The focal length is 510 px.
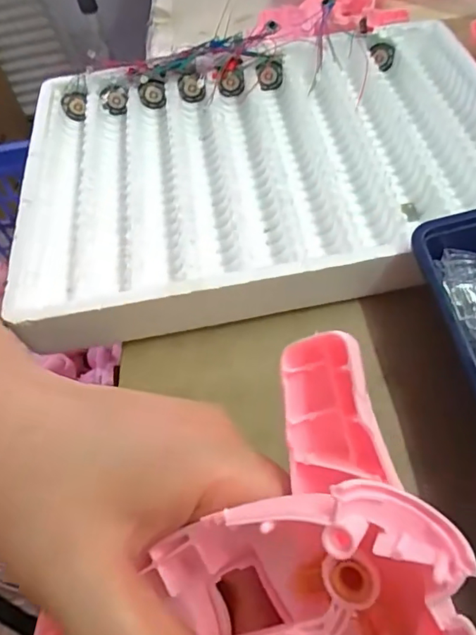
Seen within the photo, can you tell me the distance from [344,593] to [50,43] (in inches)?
63.78

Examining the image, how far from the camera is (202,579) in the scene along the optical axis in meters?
0.155

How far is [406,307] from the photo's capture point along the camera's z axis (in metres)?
0.317

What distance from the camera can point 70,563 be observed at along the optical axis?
0.422 feet

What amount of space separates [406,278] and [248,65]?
9.30 inches

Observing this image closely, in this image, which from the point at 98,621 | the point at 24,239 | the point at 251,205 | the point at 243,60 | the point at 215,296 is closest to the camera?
the point at 98,621

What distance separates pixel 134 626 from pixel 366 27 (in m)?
0.446

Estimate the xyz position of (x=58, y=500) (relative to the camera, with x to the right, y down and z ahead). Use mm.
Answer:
(-44, 45, 133)

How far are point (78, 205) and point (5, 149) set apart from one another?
75.2cm

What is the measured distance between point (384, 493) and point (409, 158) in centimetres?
29.0

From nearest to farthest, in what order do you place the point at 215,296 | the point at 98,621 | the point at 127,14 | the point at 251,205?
the point at 98,621 < the point at 215,296 < the point at 251,205 < the point at 127,14

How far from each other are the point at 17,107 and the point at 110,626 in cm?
172.9

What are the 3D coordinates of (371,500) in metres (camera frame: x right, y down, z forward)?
(0.028, 0.038, 0.110)

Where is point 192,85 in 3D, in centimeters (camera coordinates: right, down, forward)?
(-3.9, -19.9, 42.3)

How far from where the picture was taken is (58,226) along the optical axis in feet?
1.146

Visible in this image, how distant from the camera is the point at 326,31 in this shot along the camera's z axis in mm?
419

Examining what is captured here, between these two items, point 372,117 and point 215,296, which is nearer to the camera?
point 215,296

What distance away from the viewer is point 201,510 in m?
0.138

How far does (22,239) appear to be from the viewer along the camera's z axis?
326 millimetres

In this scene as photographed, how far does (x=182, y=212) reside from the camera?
330 millimetres

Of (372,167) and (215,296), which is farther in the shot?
(372,167)

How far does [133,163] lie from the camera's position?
0.363 metres

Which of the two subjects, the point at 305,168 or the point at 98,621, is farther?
the point at 305,168
